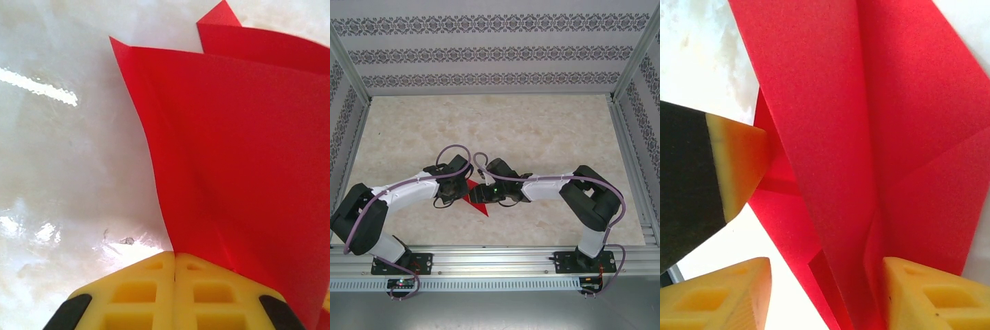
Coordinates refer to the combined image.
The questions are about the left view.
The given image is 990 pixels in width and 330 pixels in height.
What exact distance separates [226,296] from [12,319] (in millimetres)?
99

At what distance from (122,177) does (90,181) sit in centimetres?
1.2

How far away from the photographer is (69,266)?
0.115 metres

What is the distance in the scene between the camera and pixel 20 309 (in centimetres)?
11.5

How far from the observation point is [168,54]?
0.092 metres

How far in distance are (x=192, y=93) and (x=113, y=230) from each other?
0.064 meters

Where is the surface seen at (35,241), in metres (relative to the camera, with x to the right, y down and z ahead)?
(-0.052, 0.031, 0.110)

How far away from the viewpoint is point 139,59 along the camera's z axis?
0.323 feet

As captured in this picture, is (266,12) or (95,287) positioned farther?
(266,12)

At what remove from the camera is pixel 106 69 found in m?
0.100

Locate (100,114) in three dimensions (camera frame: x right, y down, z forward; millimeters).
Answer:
(-24, -19, 103)

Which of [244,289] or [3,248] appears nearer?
[244,289]

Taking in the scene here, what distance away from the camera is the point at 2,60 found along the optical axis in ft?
0.308

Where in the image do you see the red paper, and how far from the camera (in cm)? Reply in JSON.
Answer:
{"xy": [260, 158], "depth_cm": 8.3}

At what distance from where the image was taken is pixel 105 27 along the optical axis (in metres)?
0.097

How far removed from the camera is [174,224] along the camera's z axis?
0.113 metres

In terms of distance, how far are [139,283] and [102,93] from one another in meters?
0.067
